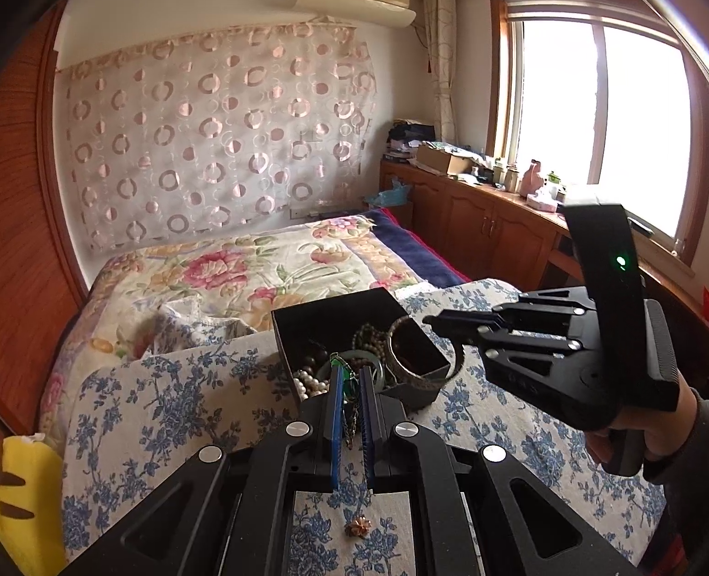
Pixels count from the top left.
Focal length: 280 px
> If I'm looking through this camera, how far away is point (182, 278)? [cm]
Estimated at 96cm.
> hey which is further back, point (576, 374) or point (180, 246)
point (180, 246)
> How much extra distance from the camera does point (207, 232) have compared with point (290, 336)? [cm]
Looks like 154cm.
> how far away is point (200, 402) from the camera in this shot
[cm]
That's 24cm.
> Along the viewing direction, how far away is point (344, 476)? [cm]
Point (344, 476) sits about 19cm away.
